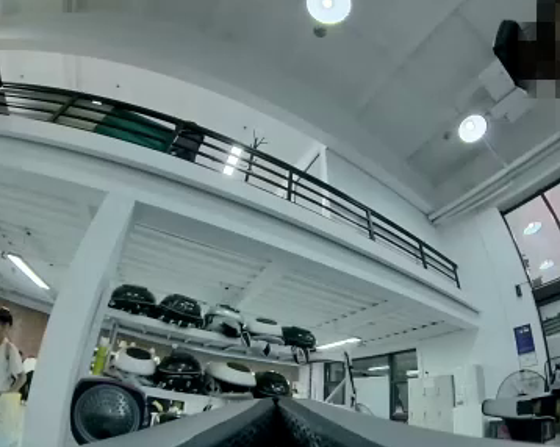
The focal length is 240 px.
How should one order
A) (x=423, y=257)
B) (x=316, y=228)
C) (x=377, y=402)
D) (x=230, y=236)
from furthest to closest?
(x=377, y=402)
(x=423, y=257)
(x=316, y=228)
(x=230, y=236)

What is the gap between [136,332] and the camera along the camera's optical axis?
171.9 cm

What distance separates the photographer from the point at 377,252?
8.407 ft

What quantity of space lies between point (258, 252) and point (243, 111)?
293.8 centimetres

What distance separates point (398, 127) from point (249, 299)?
4.51 metres

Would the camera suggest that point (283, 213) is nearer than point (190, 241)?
Yes

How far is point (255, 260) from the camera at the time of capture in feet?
9.03

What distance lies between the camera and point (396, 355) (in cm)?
492.8

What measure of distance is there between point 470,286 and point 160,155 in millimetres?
5614

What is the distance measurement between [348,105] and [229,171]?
309.6 centimetres

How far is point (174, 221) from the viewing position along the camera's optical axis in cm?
180.9

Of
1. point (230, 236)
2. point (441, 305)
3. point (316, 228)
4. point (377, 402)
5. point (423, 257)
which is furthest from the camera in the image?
point (377, 402)

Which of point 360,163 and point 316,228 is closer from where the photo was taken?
point 316,228

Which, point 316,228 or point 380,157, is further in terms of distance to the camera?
point 380,157

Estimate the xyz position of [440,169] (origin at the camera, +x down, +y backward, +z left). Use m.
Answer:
(-1.478, -5.324, -3.854)

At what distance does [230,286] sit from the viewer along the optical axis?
3356mm

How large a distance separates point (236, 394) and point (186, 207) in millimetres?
1434

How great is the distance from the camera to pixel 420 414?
3.07 m

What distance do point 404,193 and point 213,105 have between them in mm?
4053

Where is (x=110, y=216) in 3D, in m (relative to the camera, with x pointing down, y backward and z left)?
(-0.103, -1.472, 1.176)

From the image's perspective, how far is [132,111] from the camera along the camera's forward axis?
2438 millimetres

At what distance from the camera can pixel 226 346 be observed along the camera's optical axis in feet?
6.33

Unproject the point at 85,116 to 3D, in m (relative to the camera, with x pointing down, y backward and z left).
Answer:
(-1.274, -2.125, 2.030)
